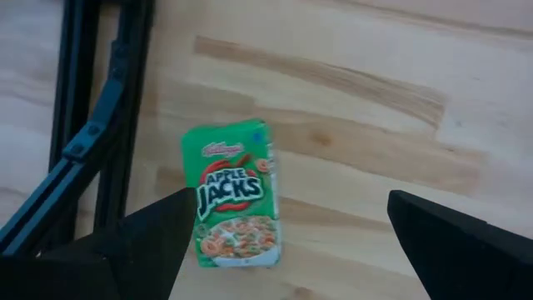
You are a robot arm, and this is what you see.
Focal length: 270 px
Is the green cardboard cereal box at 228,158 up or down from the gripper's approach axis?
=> down
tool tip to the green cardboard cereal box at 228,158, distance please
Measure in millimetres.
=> 127
